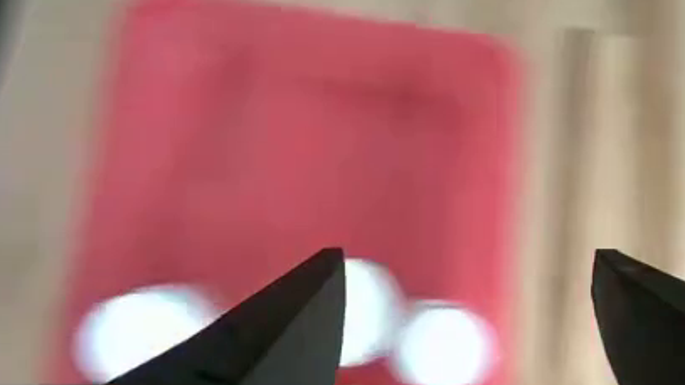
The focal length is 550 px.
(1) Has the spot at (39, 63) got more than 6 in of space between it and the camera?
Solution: Yes
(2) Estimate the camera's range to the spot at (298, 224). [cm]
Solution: The spot at (298, 224) sits about 31 cm away.
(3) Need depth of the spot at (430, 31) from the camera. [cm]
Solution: It's roughly 32 cm from the lens.
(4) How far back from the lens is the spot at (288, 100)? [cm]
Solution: I'd estimate 31 cm.
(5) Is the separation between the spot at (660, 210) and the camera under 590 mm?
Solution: Yes
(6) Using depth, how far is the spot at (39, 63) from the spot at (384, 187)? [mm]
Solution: Just about 196 mm.
